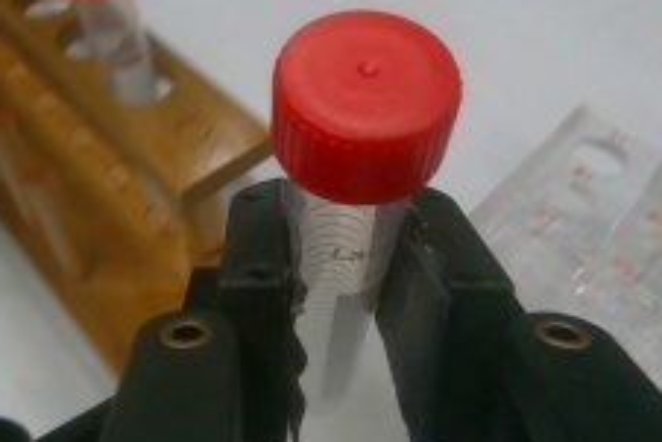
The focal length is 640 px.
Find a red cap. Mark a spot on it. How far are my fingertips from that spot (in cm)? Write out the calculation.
Where the fingertips would meet: at (324, 238), depth ~ 11.2 cm
Red cap: at (367, 77), depth ~ 5.6 cm
Forward = object depth - fingertip depth = 5.6 - 11.2 = -5.6 cm
Right of the fingertips ~ -0.1 cm
Down from the fingertips ~ -1.7 cm
Distance = sqrt(forward**2 + right**2 + down**2) = sqrt((-5.6)**2 + (-0.1)**2 + (-1.7)**2) = 5.9 cm
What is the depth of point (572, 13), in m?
0.375
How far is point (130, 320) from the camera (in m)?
0.225
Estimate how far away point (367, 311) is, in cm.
9.5
